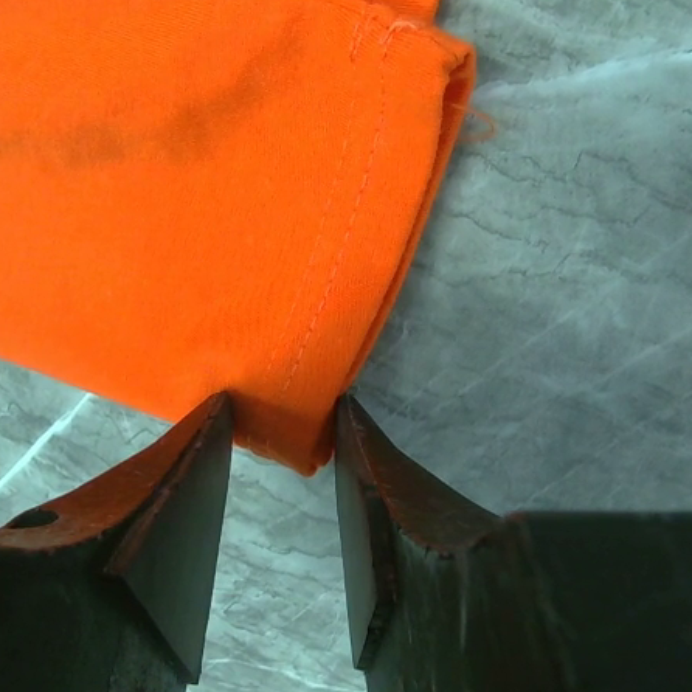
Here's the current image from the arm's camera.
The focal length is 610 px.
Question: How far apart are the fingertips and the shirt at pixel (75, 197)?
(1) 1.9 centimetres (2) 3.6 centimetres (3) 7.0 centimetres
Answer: (3) 7.0 centimetres

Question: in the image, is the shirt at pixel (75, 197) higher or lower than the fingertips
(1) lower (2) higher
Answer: (2) higher

